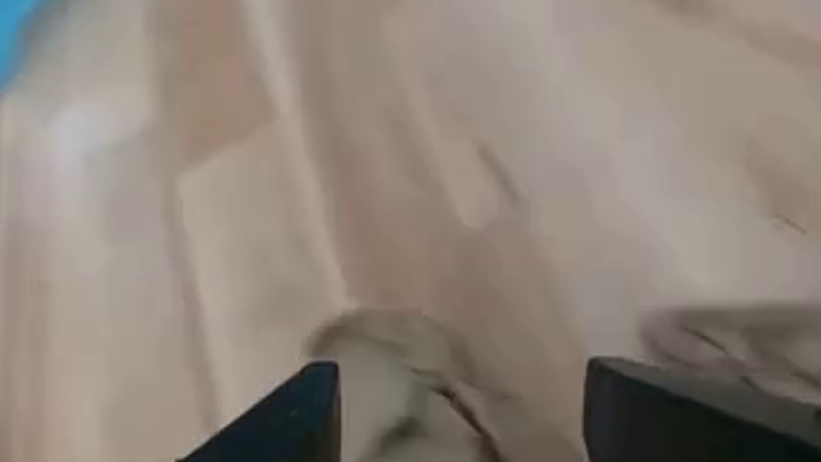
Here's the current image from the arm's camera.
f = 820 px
Operator: Where does the brown wad at column 420, row 460 sit relative to the end effector, in its frame, along all three axes in cm?
Robot: left 0.3; down 4.8; forward 5.2
